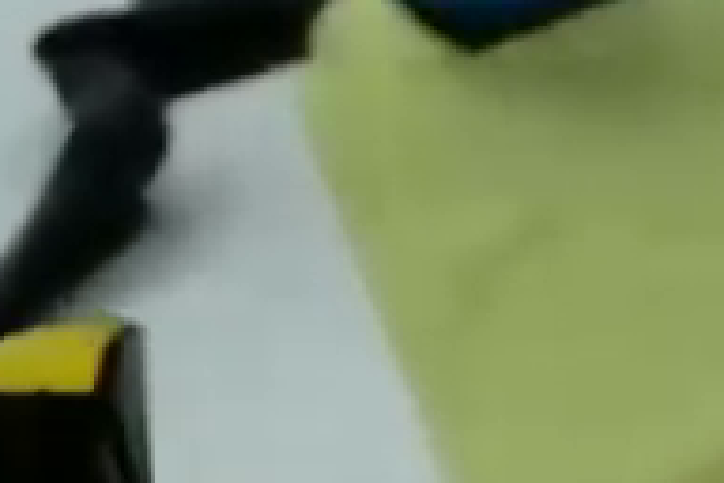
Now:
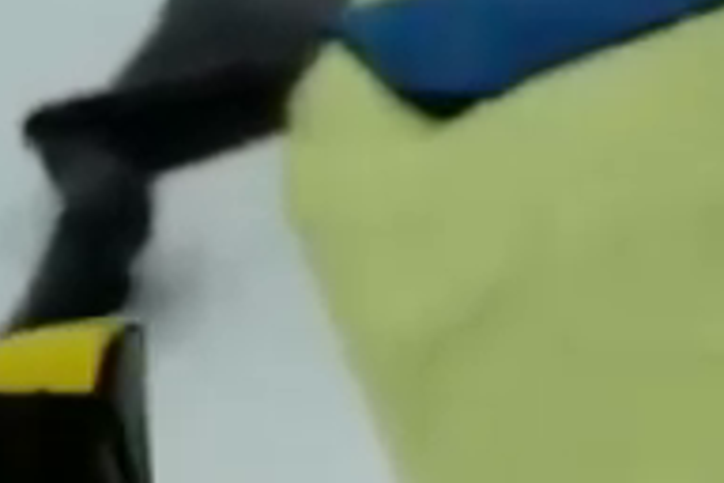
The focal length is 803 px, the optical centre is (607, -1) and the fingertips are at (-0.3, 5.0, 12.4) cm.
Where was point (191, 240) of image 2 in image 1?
[208, 164]
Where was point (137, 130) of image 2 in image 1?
[155, 49]
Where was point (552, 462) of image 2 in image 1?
[581, 400]
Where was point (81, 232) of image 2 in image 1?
[92, 150]
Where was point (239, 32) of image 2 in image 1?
out of view
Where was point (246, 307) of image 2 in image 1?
[266, 234]
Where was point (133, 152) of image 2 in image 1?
[150, 72]
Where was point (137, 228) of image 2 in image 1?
[152, 153]
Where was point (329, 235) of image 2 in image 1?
[352, 165]
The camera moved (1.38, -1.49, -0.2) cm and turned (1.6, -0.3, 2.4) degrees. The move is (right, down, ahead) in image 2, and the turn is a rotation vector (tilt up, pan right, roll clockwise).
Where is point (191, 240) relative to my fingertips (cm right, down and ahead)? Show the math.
Same point in image 1: (208, 164)
Lens distortion: too large to triangulate
Estimated depth ≈ 25.2 cm
Right of the camera ≈ -15.0 cm
Down from the camera ≈ 8.7 cm
From the fingertips = (right, down, depth) - fingertips = (-15.0, 8.7, 25.2) - (-0.3, 5.0, 12.4) = (-14.7, 3.7, 12.8) cm
Between the fingers? no
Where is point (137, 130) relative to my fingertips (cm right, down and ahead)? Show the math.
Same point in image 1: (155, 49)
Lens distortion: too large to triangulate
Estimated depth ≈ 26.2 cm
Right of the camera ≈ -17.7 cm
Down from the camera ≈ 4.9 cm
From the fingertips = (right, down, depth) - fingertips = (-17.7, 4.9, 26.2) - (-0.3, 5.0, 12.4) = (-17.4, -0.1, 13.8) cm
Between the fingers? no
